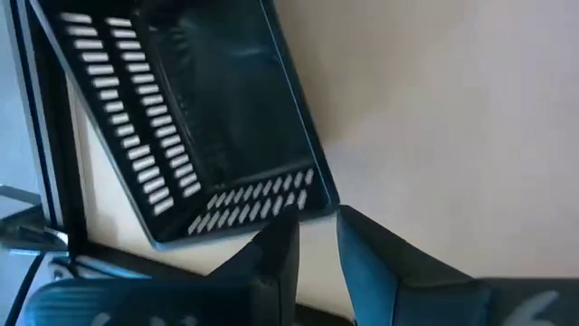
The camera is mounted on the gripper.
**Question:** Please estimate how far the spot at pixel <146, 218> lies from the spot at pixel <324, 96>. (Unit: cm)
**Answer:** About 13.7 centimetres.

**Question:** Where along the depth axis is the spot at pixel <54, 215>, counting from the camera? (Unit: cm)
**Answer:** About 27.7 centimetres.

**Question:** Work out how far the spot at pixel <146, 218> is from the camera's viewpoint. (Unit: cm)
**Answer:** About 18.6 centimetres.

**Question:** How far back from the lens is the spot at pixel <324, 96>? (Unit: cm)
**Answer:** About 18.6 centimetres.

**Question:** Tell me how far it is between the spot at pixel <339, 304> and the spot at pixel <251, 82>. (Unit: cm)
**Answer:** About 17.9 centimetres.

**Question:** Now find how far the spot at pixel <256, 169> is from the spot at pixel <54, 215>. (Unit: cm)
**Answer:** About 21.4 centimetres.

